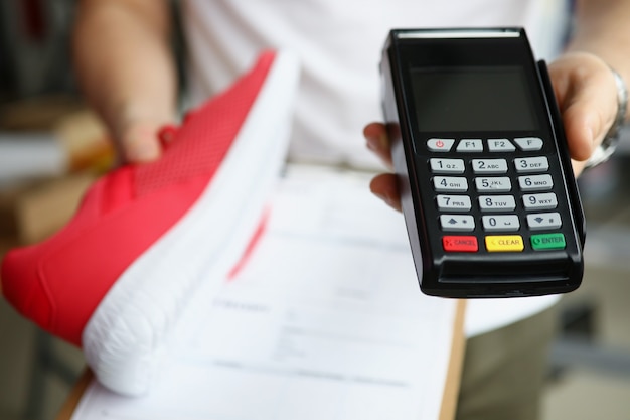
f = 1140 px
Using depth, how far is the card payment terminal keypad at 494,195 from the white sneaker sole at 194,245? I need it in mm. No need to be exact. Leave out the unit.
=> 180
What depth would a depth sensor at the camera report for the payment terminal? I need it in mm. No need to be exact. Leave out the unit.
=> 665
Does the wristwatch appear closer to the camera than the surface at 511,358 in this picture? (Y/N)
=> Y
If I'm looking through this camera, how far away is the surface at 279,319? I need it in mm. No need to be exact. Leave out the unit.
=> 718
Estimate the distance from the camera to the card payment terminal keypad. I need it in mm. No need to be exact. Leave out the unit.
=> 654
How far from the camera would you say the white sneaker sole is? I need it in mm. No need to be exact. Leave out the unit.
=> 683
